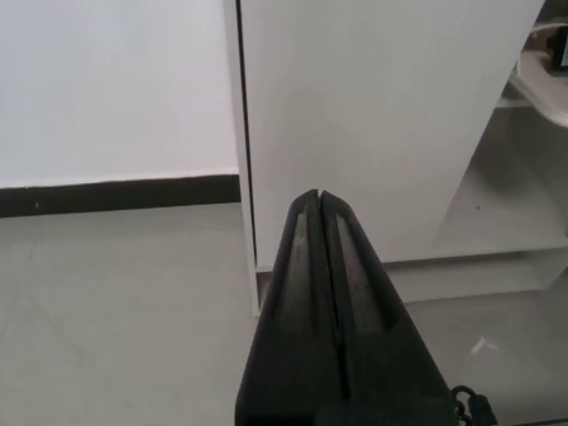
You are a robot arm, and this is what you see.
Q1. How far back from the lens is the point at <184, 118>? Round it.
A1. about 73 centimeters

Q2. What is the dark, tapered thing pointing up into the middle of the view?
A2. gripper fingers

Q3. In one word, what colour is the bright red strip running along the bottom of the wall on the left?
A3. Black

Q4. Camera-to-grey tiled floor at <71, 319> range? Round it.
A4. about 71 centimeters

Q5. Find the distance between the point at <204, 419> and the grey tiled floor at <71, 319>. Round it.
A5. about 30 centimeters

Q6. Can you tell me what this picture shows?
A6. A dark gripper reaches over a pale floor toward a white cabinet-like unit, with a white wall to the left.

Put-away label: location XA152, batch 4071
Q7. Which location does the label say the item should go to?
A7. The item should go to location XA152.

